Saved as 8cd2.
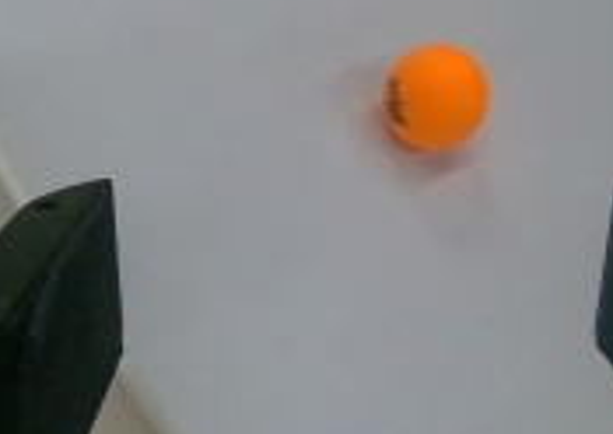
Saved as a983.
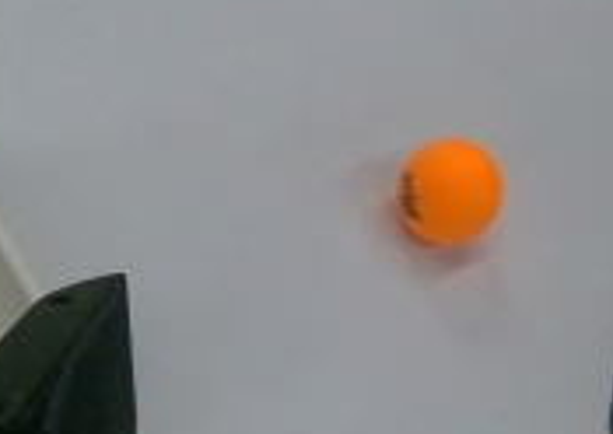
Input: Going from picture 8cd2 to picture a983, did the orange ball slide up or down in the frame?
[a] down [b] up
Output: a
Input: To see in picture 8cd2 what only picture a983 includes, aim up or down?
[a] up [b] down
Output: a
